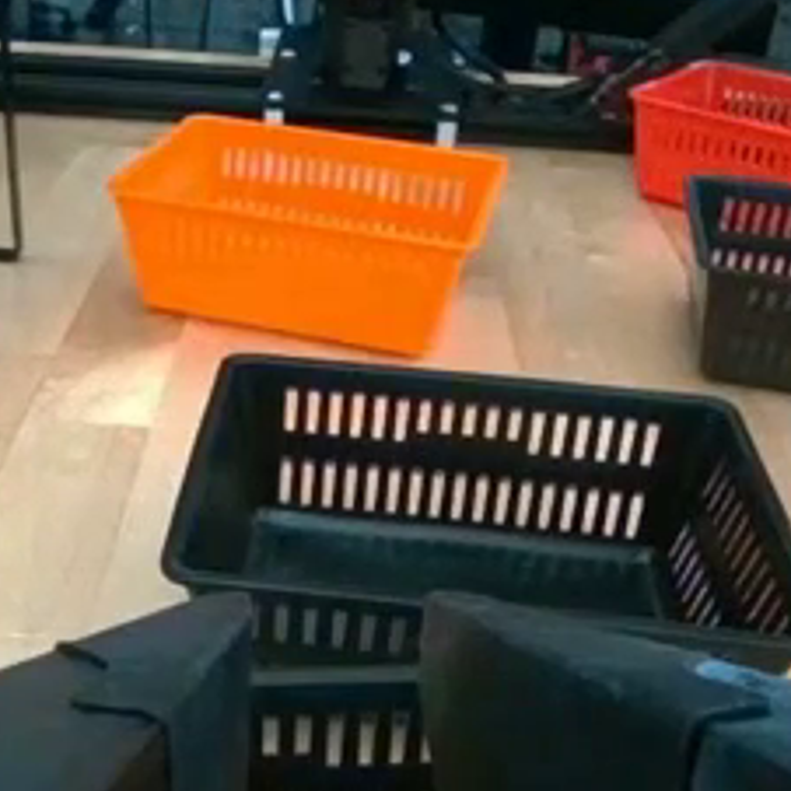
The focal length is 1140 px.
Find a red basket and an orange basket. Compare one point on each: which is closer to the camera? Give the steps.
Red basket: pixel (729, 120), depth ≈ 67.5 cm
Orange basket: pixel (302, 229), depth ≈ 48.5 cm
Depths: 48.5 < 67.5
Closer to the camera: orange basket
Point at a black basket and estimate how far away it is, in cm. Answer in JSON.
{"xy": [386, 481], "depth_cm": 38.8}
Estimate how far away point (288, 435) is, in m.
0.384
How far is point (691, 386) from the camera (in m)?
0.494
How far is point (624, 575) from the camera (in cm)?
37.1
